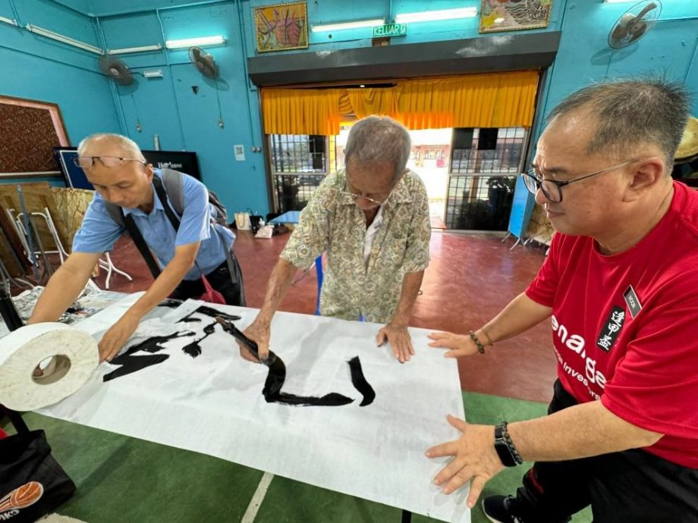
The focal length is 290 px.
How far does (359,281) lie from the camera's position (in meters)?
1.25

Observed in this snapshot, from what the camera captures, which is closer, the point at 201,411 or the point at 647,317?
the point at 647,317

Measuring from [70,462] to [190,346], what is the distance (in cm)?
102

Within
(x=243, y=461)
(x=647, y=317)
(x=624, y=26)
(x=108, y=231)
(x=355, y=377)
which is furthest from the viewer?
(x=624, y=26)

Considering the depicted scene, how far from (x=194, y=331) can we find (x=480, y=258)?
3.88 m

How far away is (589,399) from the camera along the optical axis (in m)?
0.76

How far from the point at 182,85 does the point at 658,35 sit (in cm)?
718

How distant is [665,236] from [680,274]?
0.09 meters

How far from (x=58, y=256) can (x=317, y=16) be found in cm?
515

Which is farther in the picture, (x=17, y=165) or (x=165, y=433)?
(x=17, y=165)

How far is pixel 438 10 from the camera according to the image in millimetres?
4160

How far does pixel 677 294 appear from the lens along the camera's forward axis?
0.50 m

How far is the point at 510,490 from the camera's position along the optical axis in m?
1.29

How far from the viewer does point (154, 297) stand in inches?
45.1

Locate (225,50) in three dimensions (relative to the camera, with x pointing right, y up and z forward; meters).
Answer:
(-2.07, 3.55, 4.91)

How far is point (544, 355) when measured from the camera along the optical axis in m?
2.16

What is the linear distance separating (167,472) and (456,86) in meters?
5.28

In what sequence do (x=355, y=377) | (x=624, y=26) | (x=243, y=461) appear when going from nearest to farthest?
(x=243, y=461)
(x=355, y=377)
(x=624, y=26)

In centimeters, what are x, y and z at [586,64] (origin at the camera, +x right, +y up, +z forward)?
(336, 280, 414)

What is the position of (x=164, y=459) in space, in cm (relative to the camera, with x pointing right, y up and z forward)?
(-89, -96, 141)

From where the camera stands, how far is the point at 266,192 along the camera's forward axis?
18.7ft

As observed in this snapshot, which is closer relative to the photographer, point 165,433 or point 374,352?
point 165,433

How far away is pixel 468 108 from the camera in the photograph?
14.5 ft
